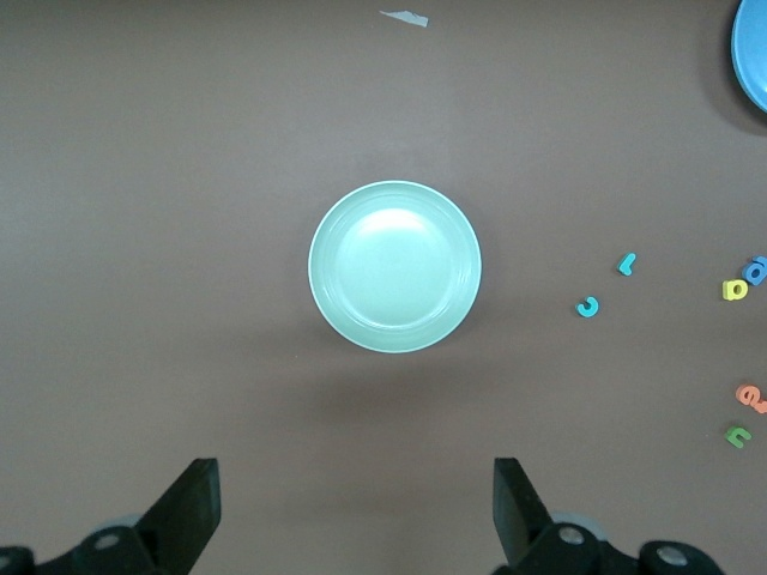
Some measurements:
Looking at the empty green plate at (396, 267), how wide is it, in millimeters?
roughly 198mm
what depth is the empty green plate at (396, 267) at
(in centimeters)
roughly 54.7cm
